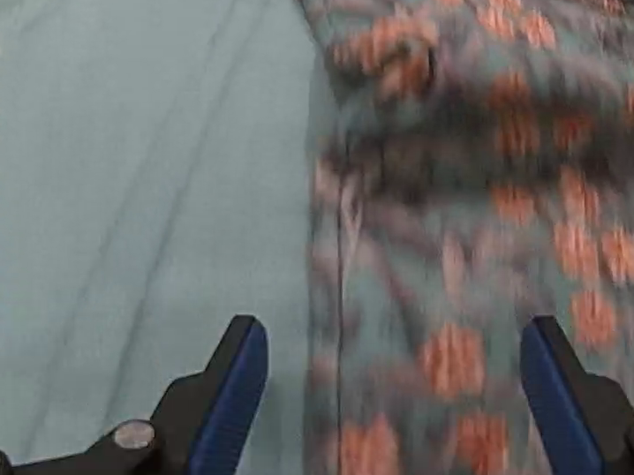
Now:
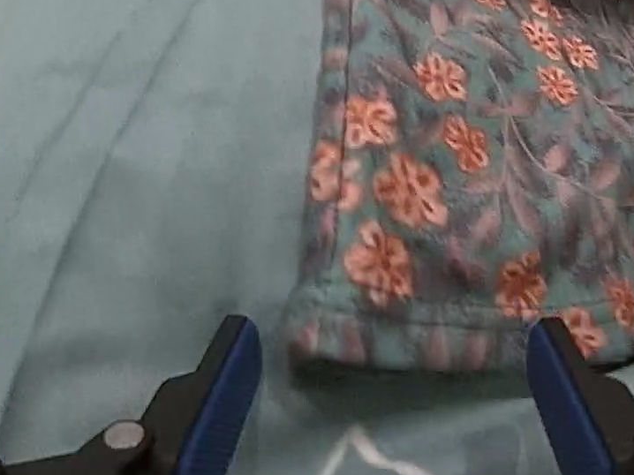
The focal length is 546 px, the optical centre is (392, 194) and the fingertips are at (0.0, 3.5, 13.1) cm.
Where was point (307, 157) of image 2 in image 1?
out of view
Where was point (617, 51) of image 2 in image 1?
out of view
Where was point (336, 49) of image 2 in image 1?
[325, 351]
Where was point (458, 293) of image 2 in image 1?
out of view
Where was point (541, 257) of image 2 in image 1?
out of view
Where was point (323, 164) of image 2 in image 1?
out of view
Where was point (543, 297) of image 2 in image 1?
out of view
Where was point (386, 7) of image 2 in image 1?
[385, 266]
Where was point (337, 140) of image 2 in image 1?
out of view
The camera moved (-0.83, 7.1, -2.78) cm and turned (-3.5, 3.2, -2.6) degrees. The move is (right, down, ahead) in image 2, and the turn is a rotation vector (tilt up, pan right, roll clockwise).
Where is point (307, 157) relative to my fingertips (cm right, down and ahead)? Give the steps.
Same point in image 1: out of view, so can't triangulate
Estimated depth ≈ 13.9 cm
Right of the camera = (x - centre x) * depth / focal length = (307 - 392) * 13.9 / 546 = -2.2 cm
Down from the camera = (y - centre y) * depth / focal length = (157 - 194) * 13.9 / 546 = -0.9 cm
From the fingertips = (right, down, depth) - fingertips = (-2.2, -0.9, 13.9) - (0.0, 3.5, 13.1) = (-2.2, -4.4, 0.8) cm
Between the fingers? no
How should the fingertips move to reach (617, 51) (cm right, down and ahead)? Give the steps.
Same point in image 1: out of view, so can't triangulate
Estimated depth ≈ 22.2 cm
Right of the camera ≈ 10.0 cm
Down from the camera ≈ -6.4 cm
From the fingertips = (right, down, depth) - fingertips = (10.0, -6.4, 22.2) - (0.0, 3.5, 13.1) = (10.0, -9.9, 9.1) cm
Between the fingers? no
